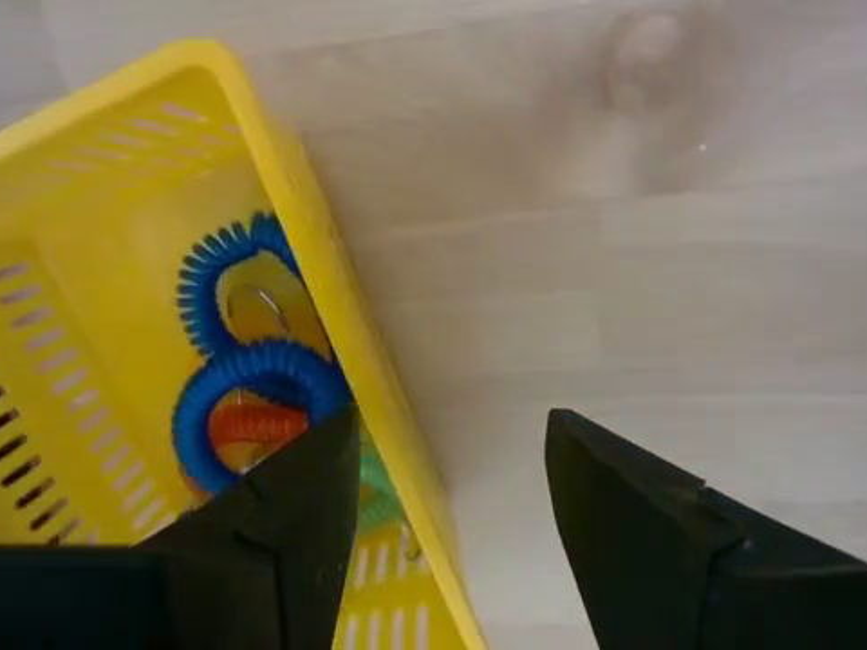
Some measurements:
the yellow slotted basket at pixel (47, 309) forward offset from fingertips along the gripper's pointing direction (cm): 7.6
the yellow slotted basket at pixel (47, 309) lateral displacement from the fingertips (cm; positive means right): -11.9
